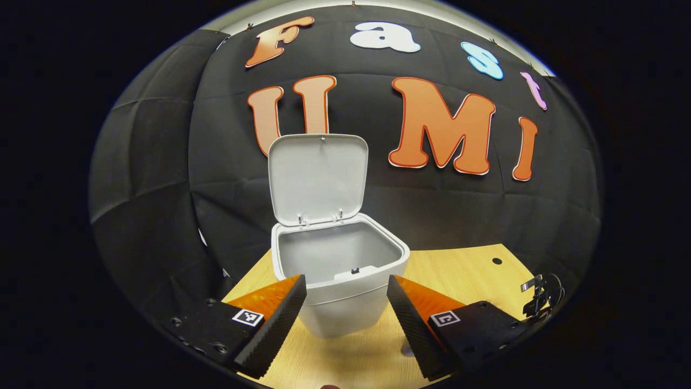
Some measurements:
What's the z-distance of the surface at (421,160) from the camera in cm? About 49.5 centimeters.
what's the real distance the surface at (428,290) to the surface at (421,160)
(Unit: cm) Looks like 48.2 centimeters.
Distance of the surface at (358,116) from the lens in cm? Depth: 45.8 centimeters.
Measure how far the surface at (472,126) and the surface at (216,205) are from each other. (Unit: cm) About 104.8 centimeters, straight-line.
